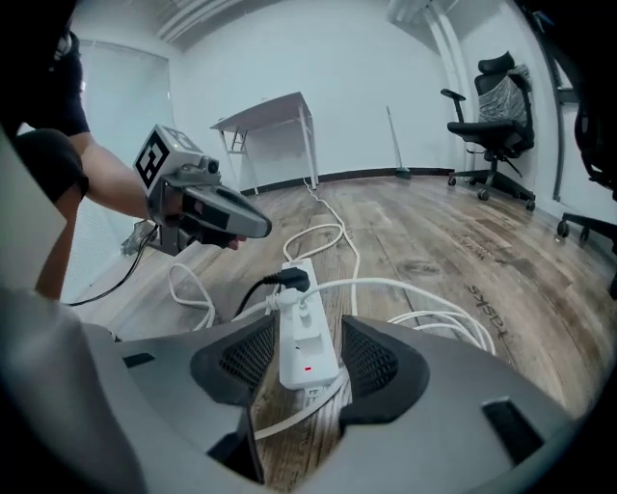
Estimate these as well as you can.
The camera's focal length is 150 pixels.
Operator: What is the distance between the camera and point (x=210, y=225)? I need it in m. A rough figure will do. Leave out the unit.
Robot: 0.15
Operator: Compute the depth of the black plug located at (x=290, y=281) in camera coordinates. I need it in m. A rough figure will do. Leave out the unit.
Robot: 0.19
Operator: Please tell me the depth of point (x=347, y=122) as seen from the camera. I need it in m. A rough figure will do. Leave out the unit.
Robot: 1.23
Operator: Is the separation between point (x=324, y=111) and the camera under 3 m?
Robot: Yes
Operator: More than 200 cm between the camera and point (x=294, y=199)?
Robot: No
